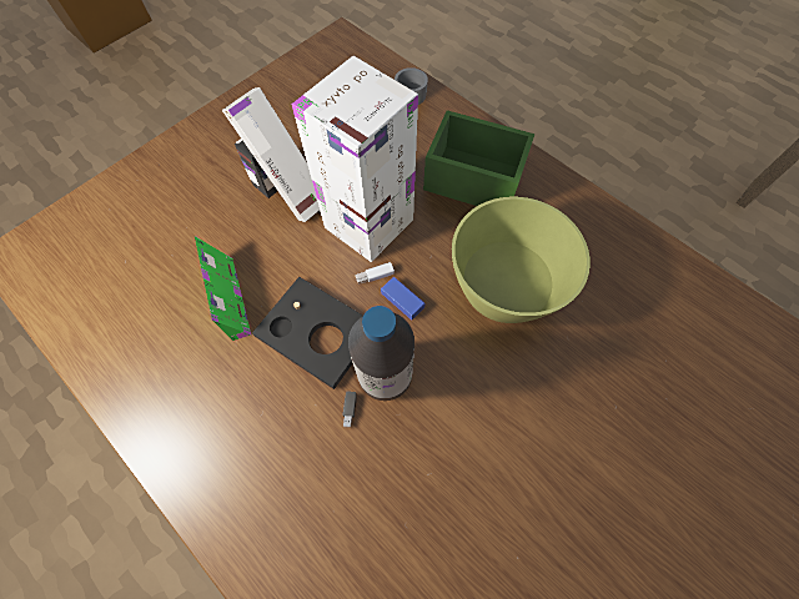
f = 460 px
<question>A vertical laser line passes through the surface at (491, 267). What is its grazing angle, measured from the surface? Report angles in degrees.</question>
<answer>90 degrees.</answer>
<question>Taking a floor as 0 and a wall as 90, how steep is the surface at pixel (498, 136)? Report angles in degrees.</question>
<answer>90 degrees.</answer>
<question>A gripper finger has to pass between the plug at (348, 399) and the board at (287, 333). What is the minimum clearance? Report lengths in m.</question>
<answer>0.016 metres.</answer>
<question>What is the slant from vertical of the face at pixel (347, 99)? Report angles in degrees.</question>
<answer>90 degrees.</answer>
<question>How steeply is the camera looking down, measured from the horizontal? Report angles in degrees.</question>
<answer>65 degrees.</answer>
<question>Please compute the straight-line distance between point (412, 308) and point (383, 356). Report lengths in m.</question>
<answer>0.164 metres.</answer>
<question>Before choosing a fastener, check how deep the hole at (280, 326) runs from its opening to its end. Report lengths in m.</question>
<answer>0.010 metres.</answer>
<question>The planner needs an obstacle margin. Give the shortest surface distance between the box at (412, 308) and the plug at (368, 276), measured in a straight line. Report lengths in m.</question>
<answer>0.010 metres.</answer>
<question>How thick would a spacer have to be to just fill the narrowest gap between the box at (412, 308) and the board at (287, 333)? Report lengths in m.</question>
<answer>0.038 metres.</answer>
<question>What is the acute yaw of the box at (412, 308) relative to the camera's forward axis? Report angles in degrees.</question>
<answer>46 degrees.</answer>
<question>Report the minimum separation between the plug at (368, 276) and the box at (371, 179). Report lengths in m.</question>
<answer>0.014 metres.</answer>
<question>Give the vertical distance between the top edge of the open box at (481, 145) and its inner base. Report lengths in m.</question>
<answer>0.063 metres.</answer>
